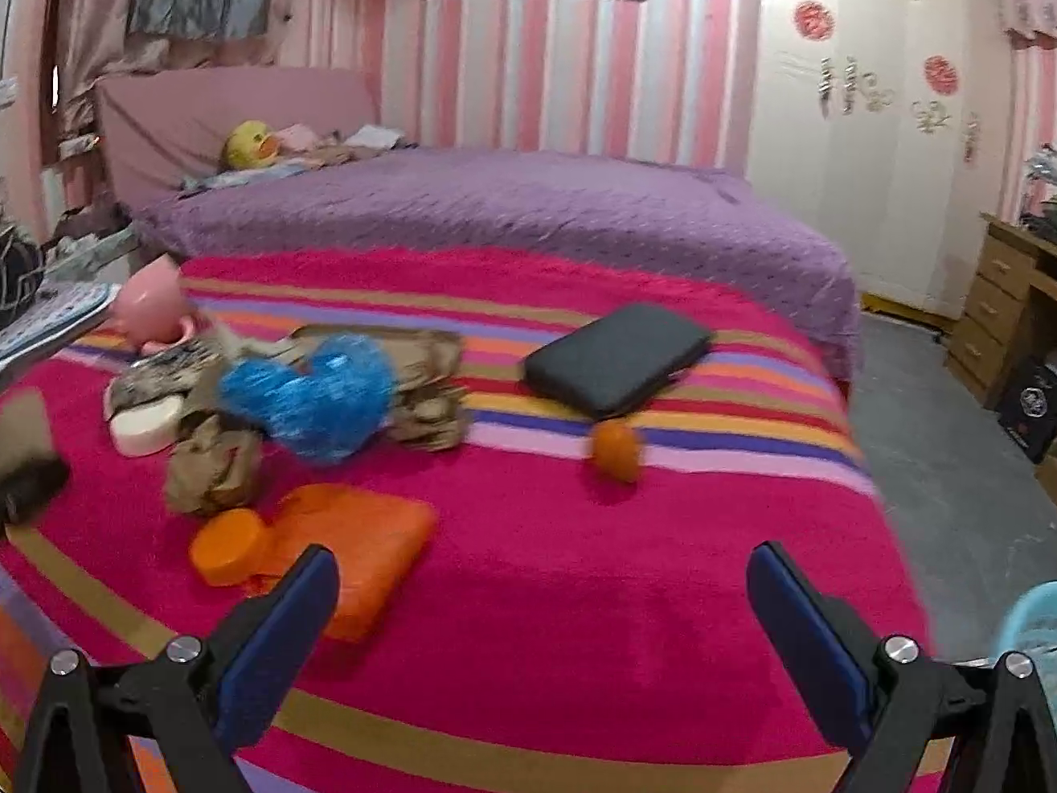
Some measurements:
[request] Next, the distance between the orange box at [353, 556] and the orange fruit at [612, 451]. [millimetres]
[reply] Straight line: 138 mm.
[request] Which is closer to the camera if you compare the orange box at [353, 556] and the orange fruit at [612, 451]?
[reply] The orange box is in front.
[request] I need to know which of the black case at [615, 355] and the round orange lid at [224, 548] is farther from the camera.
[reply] The black case, I'd say.
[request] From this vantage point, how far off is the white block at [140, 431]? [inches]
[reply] Estimated at 9.4 in.
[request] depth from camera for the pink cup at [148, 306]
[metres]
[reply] 0.323 m, roughly.
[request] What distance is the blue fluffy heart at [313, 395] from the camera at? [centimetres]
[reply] Roughly 22.9 cm from the viewpoint.
